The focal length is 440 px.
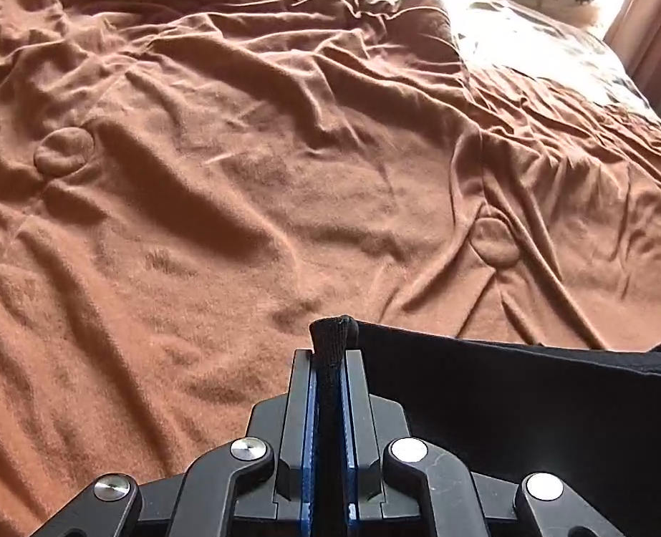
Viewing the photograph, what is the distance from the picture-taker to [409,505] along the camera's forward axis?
7.0 centimetres

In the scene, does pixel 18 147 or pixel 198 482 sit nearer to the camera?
pixel 198 482

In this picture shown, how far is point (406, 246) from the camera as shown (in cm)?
34.9

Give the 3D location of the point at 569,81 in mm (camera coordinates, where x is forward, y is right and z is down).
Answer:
(730, 483, -369)

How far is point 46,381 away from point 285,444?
0.197 meters

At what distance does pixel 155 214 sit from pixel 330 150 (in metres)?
0.164

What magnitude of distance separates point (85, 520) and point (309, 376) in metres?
0.066

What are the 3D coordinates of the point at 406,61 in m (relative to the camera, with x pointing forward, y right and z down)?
(0.518, 0.100, -0.266)

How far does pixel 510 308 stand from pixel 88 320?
1.012 ft

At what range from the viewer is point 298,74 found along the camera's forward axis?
0.395 metres

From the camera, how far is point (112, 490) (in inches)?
2.56

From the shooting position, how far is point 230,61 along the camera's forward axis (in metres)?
0.393

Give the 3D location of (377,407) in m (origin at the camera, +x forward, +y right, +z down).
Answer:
(0.095, 0.011, 0.031)

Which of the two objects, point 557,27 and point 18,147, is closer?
point 18,147

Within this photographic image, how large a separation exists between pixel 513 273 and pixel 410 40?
362 millimetres

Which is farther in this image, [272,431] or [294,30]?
[294,30]

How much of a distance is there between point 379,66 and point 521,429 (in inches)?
18.84

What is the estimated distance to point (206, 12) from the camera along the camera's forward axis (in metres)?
0.483

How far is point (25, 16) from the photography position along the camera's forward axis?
355 mm

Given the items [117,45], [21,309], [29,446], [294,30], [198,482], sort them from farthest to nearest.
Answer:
[294,30] > [117,45] > [21,309] > [29,446] > [198,482]

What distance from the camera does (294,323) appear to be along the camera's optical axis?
28.1 cm

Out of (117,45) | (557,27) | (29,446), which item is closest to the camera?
(29,446)

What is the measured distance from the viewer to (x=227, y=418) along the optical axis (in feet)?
0.747
